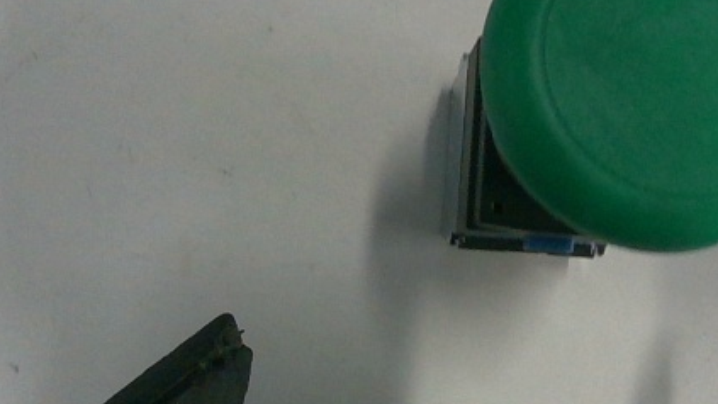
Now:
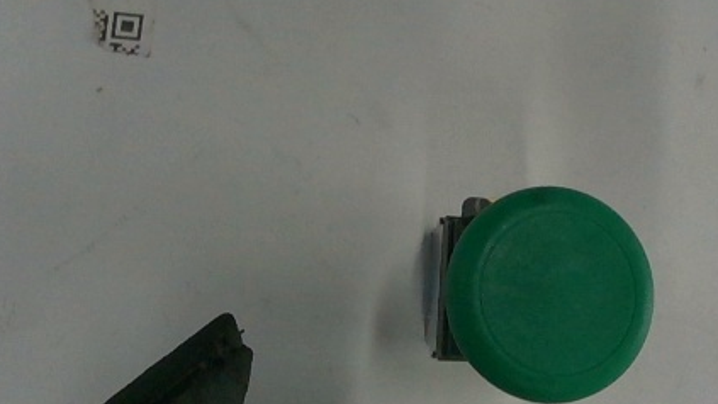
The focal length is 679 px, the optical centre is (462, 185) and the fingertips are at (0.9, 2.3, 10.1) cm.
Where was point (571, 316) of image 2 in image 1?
[698, 101]
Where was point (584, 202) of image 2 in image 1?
out of view
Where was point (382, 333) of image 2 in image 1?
[384, 221]
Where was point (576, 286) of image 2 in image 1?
[706, 48]
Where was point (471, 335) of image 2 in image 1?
[526, 127]
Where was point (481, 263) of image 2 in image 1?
[544, 3]
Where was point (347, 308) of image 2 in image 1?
[335, 186]
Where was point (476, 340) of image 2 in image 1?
[535, 137]
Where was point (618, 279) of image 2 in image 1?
out of view
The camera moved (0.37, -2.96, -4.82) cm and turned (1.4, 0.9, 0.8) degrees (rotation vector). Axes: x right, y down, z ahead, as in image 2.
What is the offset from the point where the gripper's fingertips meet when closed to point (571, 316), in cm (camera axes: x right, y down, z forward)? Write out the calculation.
Same point in image 1: (698, 101)
Lens distortion: small
With the camera's turn undone = (698, 101) rotated by (-1.4, -0.9, -0.8) degrees = (684, 115)
Shift in y = 115 - 316 = -201 px
Pixels from centre = 115 - 185 = -70 px
Depth = (focal length * move down - pixels from centre * move ahead) / shift = (679 * (-2.96) - (-70) * (-4.82)) / (-201) = (-2009.84 - 337.4) / (-201) = -2347.24 / (-201) = 11.7 cm
Right of the camera = (x - centre x) * depth / focal length = (571 - 462) * 11.7 / 679 = 1.9 cm
Down from the camera = (y - centre y) * depth / focal length = (316 - 185) * 11.7 / 679 = 2.3 cm
Offset = (right, down, depth) - fingertips = (1.9, 2.3, 11.7) - (0.9, 2.3, 10.1) = (1.0, 0.0, 1.6) cm
If I closed now, would that point be between the fingertips? maybe
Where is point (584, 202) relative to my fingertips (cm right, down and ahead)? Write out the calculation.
Same point in image 1: out of view, so can't triangulate
Depth by eye: about 11.8 cm
Right of the camera = (x - centre x) * depth / focal length = (584 - 462) * 11.8 / 679 = 2.1 cm
Down from the camera = (y - centre y) * depth / focal length = (202 - 185) * 11.8 / 679 = 0.3 cm
Offset = (right, down, depth) - fingertips = (2.1, 0.3, 11.8) - (0.9, 2.3, 10.1) = (1.2, -2.0, 1.7) cm
If I closed now, would that point be between the fingertips? no
